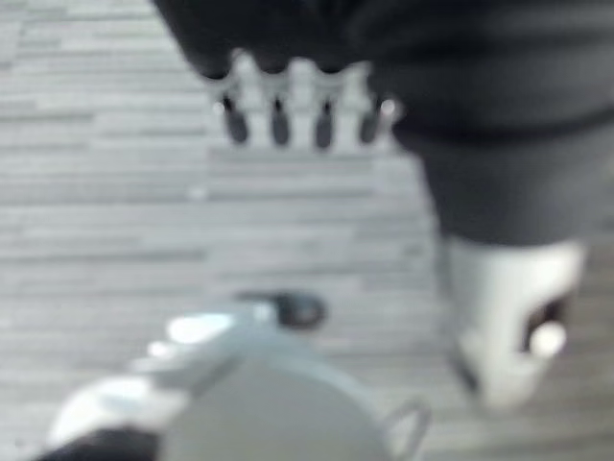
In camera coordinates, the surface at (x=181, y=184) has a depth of 23 inches.
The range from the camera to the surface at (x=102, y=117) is 23 inches.
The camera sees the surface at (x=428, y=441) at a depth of 22 inches.
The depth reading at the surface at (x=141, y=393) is 4 inches.
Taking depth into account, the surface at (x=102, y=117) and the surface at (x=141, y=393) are 26 inches apart.
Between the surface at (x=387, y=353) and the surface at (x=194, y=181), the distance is 20 inches.
